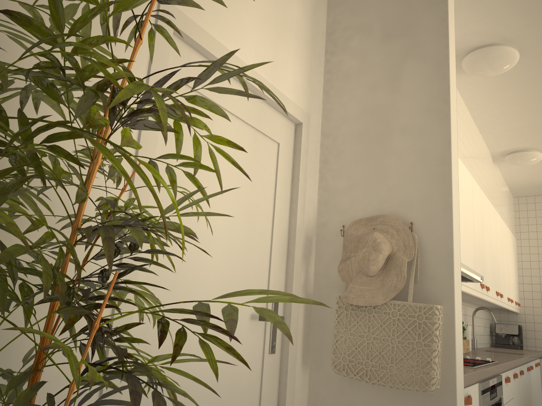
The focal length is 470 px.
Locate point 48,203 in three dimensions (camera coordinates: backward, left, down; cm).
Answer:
(-108, 51, 1)

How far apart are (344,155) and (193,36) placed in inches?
37.3

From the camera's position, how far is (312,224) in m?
2.16

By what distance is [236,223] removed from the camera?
1.74 meters

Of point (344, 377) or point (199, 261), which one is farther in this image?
point (344, 377)

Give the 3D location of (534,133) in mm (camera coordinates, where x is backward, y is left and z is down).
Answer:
(-4291, -2407, -605)

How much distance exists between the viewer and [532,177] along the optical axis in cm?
550

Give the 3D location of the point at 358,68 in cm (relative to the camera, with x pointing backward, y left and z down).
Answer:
(-227, -42, -64)

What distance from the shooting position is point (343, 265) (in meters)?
2.00

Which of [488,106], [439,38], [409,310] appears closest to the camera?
[409,310]

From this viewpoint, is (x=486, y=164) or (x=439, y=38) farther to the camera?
(x=486, y=164)

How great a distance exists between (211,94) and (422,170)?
93 cm

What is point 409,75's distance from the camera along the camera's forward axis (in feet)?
6.93

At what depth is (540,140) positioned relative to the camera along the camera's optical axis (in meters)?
4.44

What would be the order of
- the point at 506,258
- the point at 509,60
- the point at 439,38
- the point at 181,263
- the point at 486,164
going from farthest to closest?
the point at 506,258 > the point at 486,164 > the point at 509,60 > the point at 439,38 > the point at 181,263

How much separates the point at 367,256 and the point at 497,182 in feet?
12.7

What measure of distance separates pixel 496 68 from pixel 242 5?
206 cm

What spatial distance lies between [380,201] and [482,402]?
1149 mm

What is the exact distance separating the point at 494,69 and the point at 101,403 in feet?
10.5

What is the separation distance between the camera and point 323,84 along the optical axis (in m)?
2.36

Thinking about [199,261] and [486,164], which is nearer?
[199,261]

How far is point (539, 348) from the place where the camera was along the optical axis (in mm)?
5765

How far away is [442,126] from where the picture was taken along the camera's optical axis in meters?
1.97
